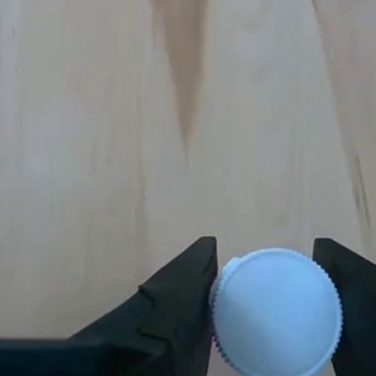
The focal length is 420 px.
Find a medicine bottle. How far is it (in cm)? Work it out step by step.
Position in the image: (278, 315)
Opposite edges: (212, 317), (341, 317)
Size in pixels = 341 − 212 = 129 px
True size ≈ 2.6 cm
Depth = focal length × true size ÷ size in pixels = 420 × 2.6 ÷ 129 = 8.5 cm
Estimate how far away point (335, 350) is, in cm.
8.9
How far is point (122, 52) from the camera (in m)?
0.172
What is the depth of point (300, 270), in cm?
8.6
